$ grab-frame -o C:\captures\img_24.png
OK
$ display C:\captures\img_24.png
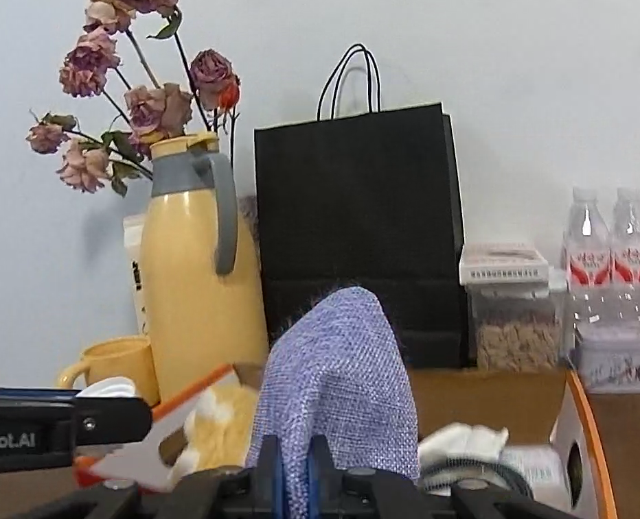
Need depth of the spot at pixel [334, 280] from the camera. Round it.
Relative to the camera, the spot at pixel [334, 280] sits at a depth of 63 centimetres.
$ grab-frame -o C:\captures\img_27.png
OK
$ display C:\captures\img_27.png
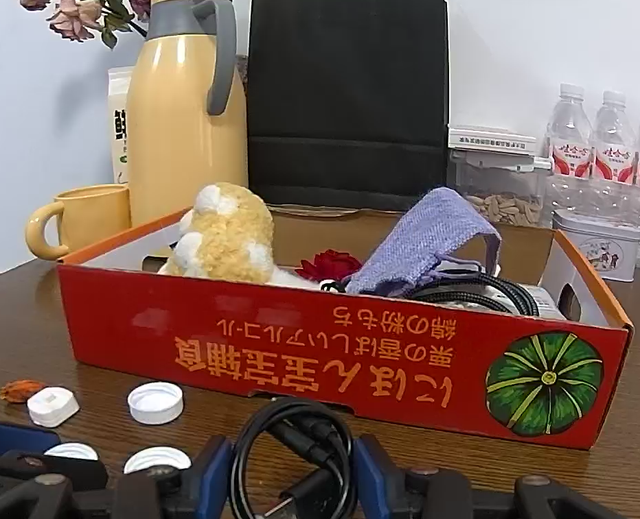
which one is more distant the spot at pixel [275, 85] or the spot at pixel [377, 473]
Of the two, the spot at pixel [275, 85] and the spot at pixel [377, 473], the farther is the spot at pixel [275, 85].
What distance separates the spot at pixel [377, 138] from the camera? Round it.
The distance from the camera to the spot at pixel [377, 138] comes out to 60 centimetres.
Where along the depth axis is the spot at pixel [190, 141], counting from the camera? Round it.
Looking through the camera, the spot at pixel [190, 141] is about 52 centimetres away.
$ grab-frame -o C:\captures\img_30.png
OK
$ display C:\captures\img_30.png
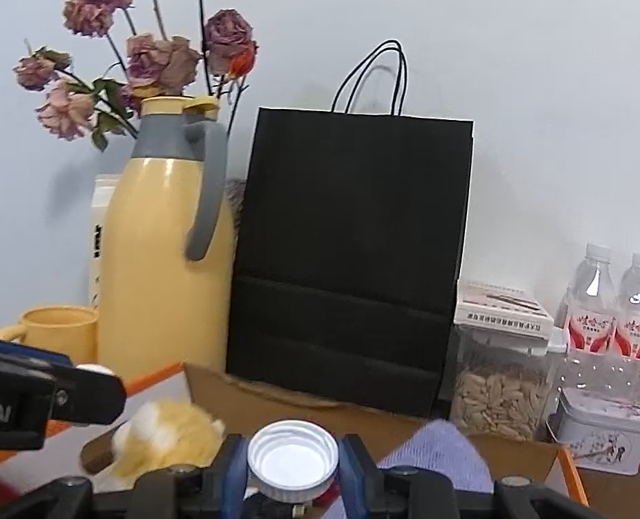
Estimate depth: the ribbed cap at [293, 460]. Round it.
The z-distance from the camera to the ribbed cap at [293, 460] is 14 centimetres.
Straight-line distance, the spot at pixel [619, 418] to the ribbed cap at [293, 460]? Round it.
Between the spot at pixel [619, 418] and the ribbed cap at [293, 460], the distance is 45 centimetres.
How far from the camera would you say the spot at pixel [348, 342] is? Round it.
The depth of the spot at pixel [348, 342] is 55 centimetres.
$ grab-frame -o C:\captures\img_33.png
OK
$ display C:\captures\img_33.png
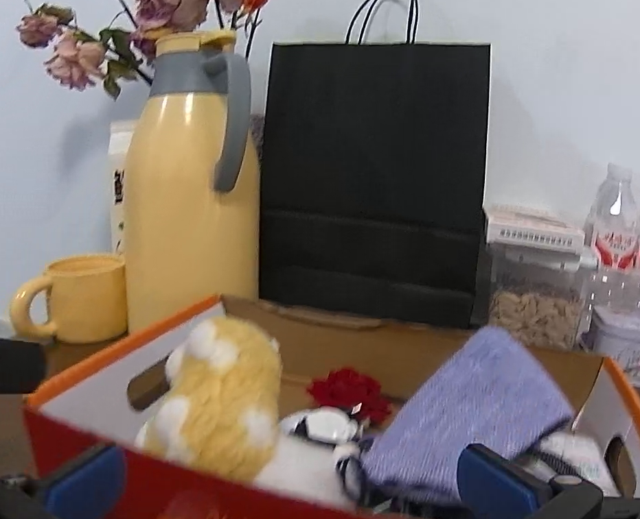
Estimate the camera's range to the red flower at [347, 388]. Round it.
Relative to the camera, the red flower at [347, 388] sits at a depth of 36 centimetres.
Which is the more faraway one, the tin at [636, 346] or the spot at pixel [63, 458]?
In terms of distance to the camera, between the tin at [636, 346] and the spot at pixel [63, 458] the larger belongs to the tin at [636, 346].
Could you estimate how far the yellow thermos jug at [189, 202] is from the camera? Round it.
The yellow thermos jug at [189, 202] sits 46 centimetres from the camera.
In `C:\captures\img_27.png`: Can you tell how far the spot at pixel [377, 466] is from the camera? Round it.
The distance from the camera to the spot at pixel [377, 466] comes out to 11 centimetres.
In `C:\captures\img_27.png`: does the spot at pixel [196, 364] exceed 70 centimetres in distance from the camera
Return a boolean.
False
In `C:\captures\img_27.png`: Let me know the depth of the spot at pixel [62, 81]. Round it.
The range from the camera to the spot at pixel [62, 81] is 84 centimetres.
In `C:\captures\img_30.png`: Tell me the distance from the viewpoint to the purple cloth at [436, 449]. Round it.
Judging by eye, the purple cloth at [436, 449] is 27 centimetres from the camera.
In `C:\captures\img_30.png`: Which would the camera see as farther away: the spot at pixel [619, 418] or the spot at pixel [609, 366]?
Comparing the spot at pixel [609, 366] and the spot at pixel [619, 418], the more distant object is the spot at pixel [609, 366].
